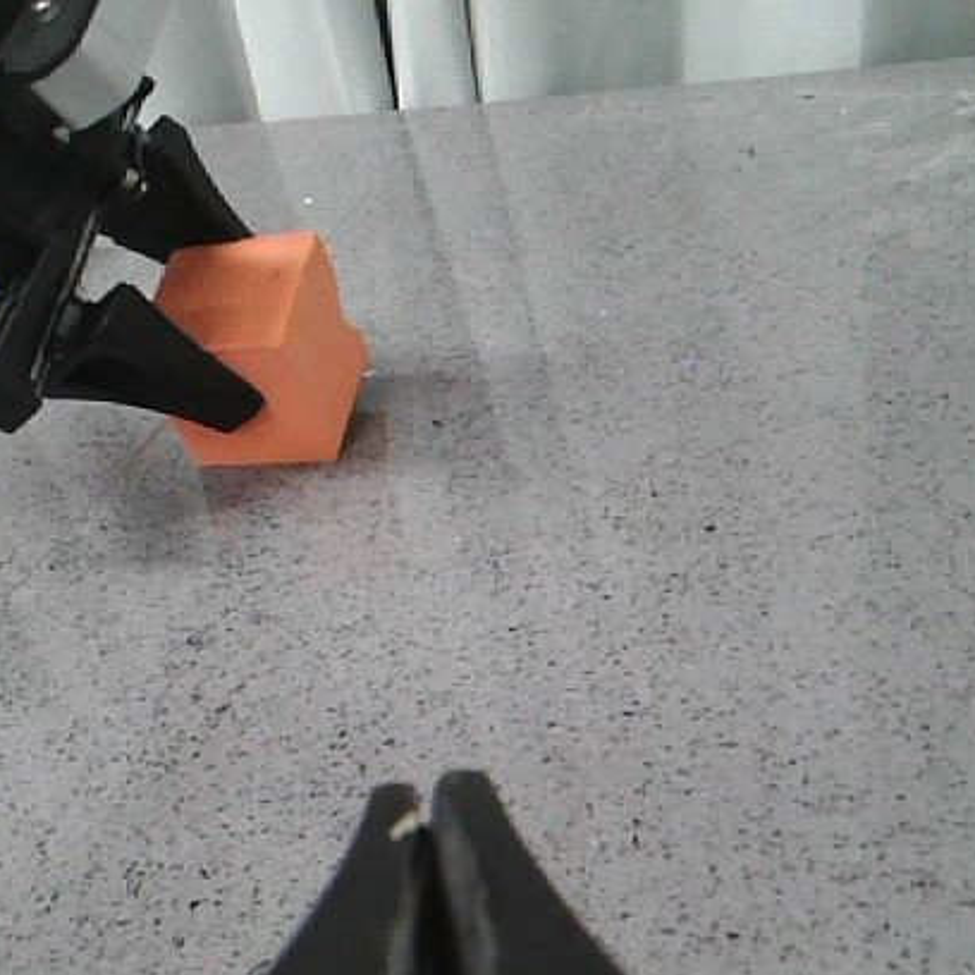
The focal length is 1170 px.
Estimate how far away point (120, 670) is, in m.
0.372
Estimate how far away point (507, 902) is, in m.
0.088
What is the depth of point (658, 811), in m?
0.280
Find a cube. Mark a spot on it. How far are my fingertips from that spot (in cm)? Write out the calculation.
Where the fingertips would meet: pixel (448, 866), depth ≈ 11.7 cm
Cube: pixel (285, 338), depth ≈ 40.7 cm
Forward = object depth − fingertip depth = 40.7 − 11.7 = 29.0 cm
Right of the fingertips ≈ -5.5 cm
Down from the fingertips ≈ -10.5 cm
Straight-line distance = √(forward² + right² + down²) = √(29.0² + (-5.5)² + (-10.5)²) = 31.3 cm
